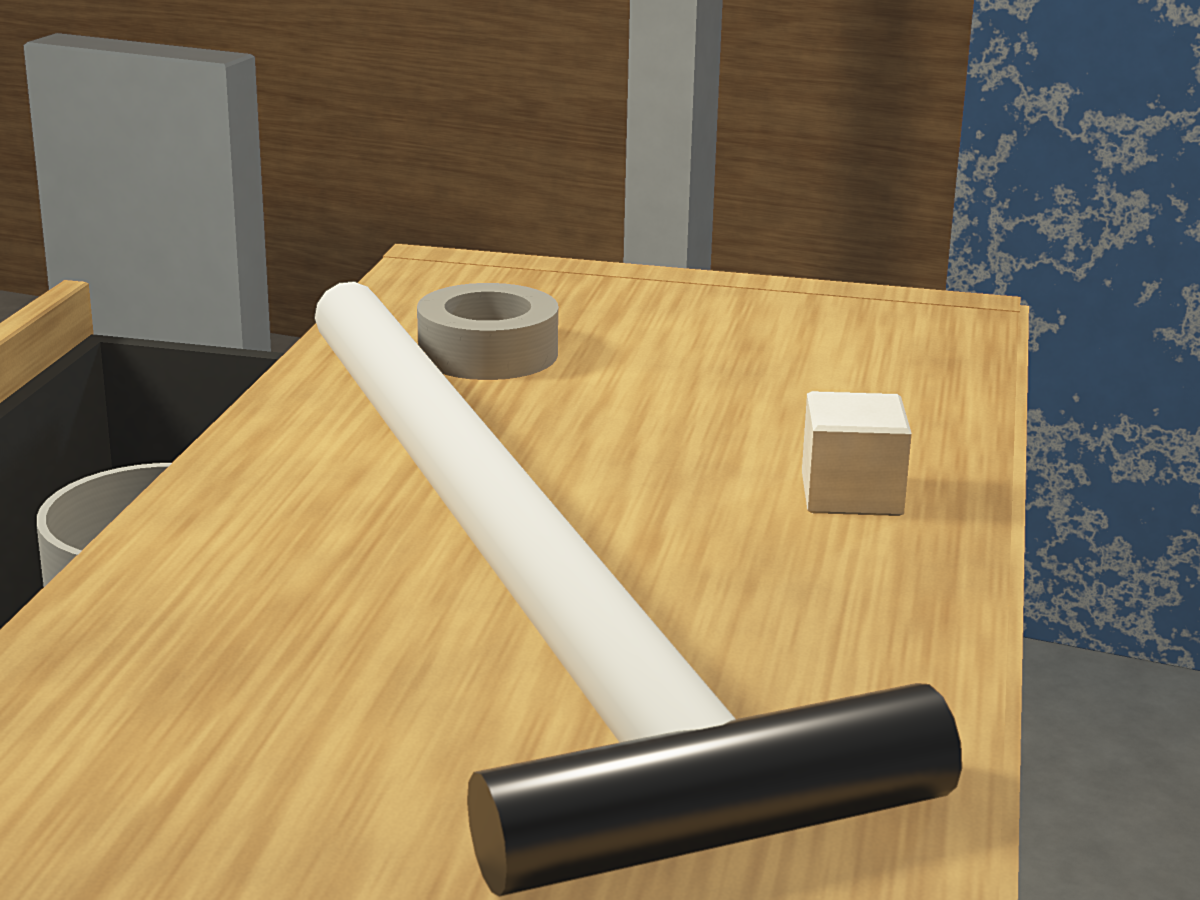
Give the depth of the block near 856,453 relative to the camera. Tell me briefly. Maybe 57.5 cm.
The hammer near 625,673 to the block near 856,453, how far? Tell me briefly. Around 15.3 cm, point to point.
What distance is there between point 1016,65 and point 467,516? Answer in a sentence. They're about 238.4 cm apart.
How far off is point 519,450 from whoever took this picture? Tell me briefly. About 62.5 cm.
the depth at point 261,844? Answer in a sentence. I'd estimate 42.4 cm.
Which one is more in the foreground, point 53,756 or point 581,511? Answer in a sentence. The closer one is point 53,756.
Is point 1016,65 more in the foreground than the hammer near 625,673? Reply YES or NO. NO
